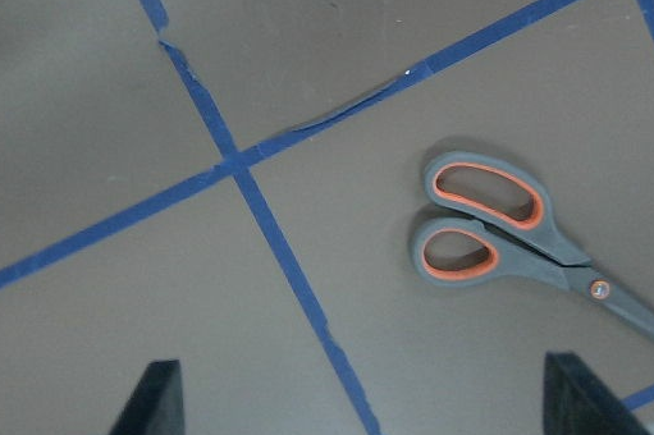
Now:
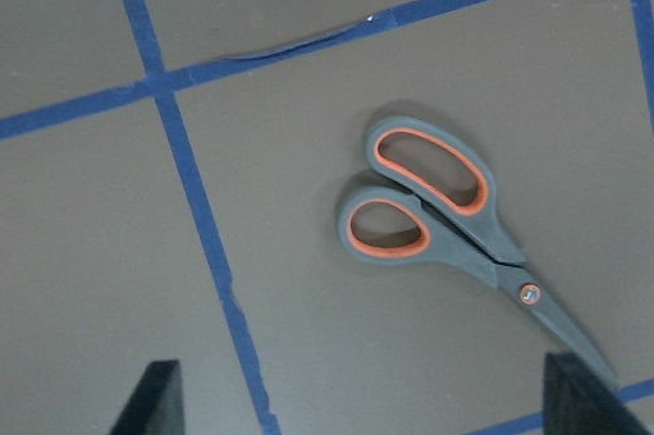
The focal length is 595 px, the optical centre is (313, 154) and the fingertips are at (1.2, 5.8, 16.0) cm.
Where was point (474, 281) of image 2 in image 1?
[547, 287]
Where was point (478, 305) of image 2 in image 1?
[555, 307]
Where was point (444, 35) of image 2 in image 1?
[476, 73]
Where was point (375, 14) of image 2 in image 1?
[411, 67]
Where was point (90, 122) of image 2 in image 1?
[182, 207]
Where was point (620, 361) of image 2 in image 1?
out of view
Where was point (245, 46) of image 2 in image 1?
[303, 117]
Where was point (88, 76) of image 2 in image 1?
[174, 168]
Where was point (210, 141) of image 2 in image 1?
[287, 204]
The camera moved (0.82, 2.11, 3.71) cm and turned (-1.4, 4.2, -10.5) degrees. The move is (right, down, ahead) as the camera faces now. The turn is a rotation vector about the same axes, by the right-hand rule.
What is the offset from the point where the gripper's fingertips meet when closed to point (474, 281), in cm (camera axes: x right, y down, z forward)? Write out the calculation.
In image 1: (547, 287)
Lens distortion: small
Corrected for the turn = (547, 287) rotated by (1.4, -4.2, 10.5) degrees = (471, 304)
Shift in y = 304 − 281 = 23 px
Pixels from centre = 304 − 154 = 150 px
Depth = (focal length × move down − pixels from centre × move ahead) ÷ shift = (595 × 2.11 − 150 × 3.71) ÷ 23 = (1255.45 − 556.5) ÷ 23 = 698.95 ÷ 23 = 30.4 cm
Right of the camera = (x − centre x) × depth ÷ focal length = (474 − 313) × 30.4 ÷ 595 = 8.2 cm
Down from the camera = (y − centre y) × depth ÷ focal length = (281 − 154) × 30.4 ÷ 595 = 6.5 cm
From the fingertips = (right, down, depth) − fingertips = (8.2, 6.5, 30.4) − (1.2, 5.8, 16.0) = (7.0, 0.7, 14.4) cm
Between the fingers? no
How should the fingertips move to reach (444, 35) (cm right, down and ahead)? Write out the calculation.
In image 1: (476, 73)
Lens distortion: small
Corrected for the turn = (476, 73) rotated by (1.4, -4.2, 10.5) degrees = (444, 87)
Shift in y = 87 − 35 = 52 px
Pixels from centre = 87 − 154 = -67 px
Depth = (focal length × move down − pixels from centre × move ahead) ÷ shift = (595 × 2.11 − (-67) × 3.71) ÷ 52 = (1255.45 − (-248.57)) ÷ 52 = 1504.02 ÷ 52 = 28.9 cm
Right of the camera = (x − centre x) × depth ÷ focal length = (444 − 313) × 28.9 ÷ 595 = 6.4 cm
Down from the camera = (y − centre y) × depth ÷ focal length = (35 − 154) × 28.9 ÷ 595 = -5.8 cm
From the fingertips = (right, down, depth) − fingertips = (6.4, -5.8, 28.9) − (1.2, 5.8, 16.0) = (5.2, -11.6, 12.9) cm
Between the fingers? no
